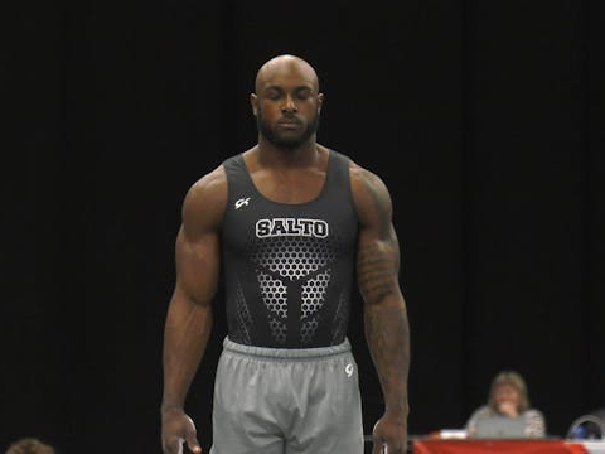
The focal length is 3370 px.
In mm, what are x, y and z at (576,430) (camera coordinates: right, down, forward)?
(1395, 1036, 17152)

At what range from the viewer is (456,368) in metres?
20.0

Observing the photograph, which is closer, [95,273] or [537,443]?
[537,443]

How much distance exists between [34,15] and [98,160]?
2.97 ft

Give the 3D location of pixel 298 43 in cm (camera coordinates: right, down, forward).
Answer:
(-3, -105, 1936)

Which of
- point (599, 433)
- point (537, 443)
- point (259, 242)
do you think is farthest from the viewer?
point (599, 433)

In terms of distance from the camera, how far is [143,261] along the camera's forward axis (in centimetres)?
1915

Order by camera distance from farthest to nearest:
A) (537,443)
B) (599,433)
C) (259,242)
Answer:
(599,433), (537,443), (259,242)

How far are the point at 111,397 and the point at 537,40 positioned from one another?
3417 millimetres

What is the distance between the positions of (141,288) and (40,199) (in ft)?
2.97

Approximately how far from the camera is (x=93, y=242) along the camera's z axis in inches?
744

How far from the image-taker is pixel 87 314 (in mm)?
18960

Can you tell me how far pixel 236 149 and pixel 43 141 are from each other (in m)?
1.25

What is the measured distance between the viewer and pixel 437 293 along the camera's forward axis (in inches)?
786

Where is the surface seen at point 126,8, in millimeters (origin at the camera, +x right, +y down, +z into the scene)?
(-995, -1237, 19040)

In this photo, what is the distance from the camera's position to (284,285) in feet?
29.8

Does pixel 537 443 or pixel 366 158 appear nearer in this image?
pixel 537 443

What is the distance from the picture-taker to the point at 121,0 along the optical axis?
750 inches

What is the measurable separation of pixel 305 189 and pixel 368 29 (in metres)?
10.4

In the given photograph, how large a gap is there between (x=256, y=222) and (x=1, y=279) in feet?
31.9

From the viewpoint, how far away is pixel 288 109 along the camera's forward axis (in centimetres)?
905

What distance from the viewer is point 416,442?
47.8 feet

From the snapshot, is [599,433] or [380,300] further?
[599,433]
